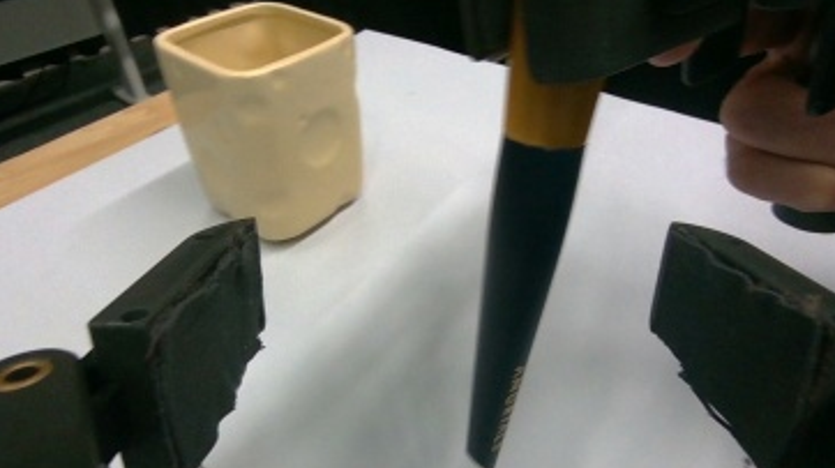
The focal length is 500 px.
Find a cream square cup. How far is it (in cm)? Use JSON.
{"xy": [259, 178], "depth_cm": 26.5}
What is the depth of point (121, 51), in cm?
154.1
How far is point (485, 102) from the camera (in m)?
0.44
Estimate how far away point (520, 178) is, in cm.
9.0
